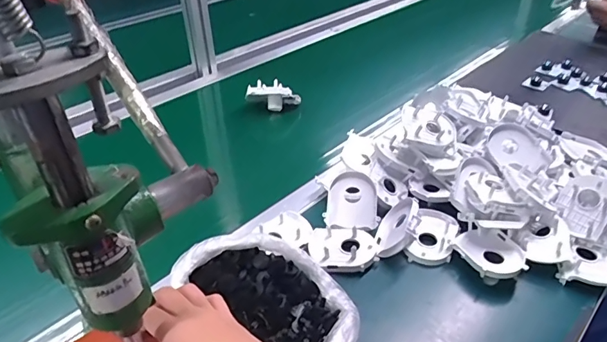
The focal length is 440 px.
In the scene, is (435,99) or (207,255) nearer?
(207,255)

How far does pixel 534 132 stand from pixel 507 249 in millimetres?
186

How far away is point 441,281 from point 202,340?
304 millimetres

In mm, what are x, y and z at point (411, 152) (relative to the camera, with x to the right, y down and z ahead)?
(156, -26, 641)

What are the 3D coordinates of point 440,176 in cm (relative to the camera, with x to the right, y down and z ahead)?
(19.0, 0.8, 61.6)

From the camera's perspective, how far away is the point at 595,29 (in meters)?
0.966

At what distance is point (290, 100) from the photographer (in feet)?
2.768

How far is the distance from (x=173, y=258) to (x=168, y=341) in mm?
788

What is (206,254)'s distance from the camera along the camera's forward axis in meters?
0.493

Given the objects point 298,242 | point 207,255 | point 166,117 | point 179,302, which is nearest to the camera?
point 179,302

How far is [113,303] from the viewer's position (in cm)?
27.8

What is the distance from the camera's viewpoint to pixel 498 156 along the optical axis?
607 mm

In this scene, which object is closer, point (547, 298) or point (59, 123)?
point (59, 123)

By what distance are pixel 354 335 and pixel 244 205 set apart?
0.739 meters

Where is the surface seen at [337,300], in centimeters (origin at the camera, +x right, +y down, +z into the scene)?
(3.7, 14.2, 48.8)

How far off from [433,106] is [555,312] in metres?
0.357

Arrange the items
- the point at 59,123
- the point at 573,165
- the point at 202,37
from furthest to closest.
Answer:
the point at 202,37, the point at 573,165, the point at 59,123

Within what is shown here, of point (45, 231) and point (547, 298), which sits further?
point (547, 298)

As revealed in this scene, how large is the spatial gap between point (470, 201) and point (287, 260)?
0.245m

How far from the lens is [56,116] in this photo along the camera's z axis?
217 mm

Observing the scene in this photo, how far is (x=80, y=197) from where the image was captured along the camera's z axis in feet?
0.796

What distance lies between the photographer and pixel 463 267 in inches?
20.94

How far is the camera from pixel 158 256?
108.3 cm
